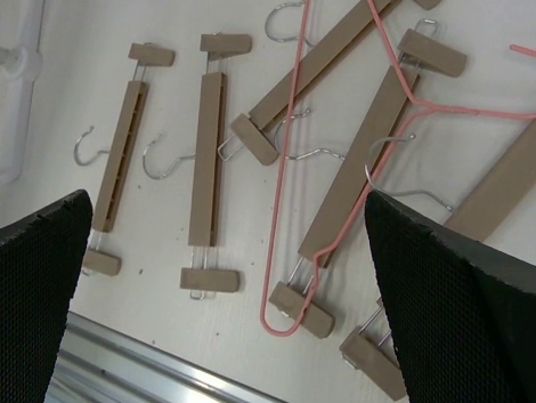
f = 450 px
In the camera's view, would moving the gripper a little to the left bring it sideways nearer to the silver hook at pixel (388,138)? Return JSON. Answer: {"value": "no"}
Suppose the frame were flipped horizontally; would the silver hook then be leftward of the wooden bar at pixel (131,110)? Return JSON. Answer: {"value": "yes"}
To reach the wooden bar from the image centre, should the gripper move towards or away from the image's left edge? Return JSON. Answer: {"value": "towards"}
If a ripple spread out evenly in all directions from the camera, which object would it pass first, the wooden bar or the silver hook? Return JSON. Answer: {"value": "the silver hook"}
